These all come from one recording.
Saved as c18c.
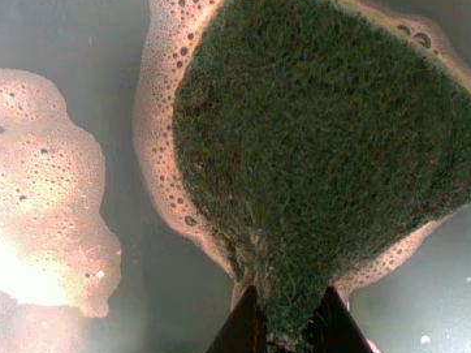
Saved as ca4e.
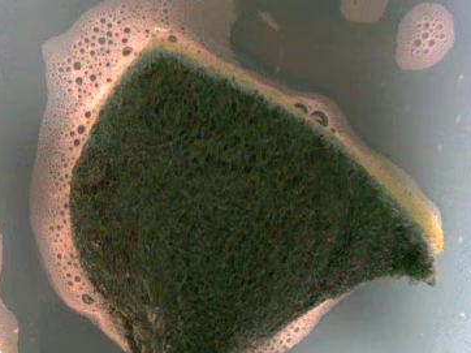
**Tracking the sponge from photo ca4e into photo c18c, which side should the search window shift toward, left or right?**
right

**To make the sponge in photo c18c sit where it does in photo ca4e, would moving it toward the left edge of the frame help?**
yes

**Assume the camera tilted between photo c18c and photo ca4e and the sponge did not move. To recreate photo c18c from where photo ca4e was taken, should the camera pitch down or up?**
down

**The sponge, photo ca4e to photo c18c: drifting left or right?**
right

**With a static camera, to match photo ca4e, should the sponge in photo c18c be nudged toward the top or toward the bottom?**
toward the bottom

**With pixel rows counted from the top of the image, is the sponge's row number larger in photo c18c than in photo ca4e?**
no

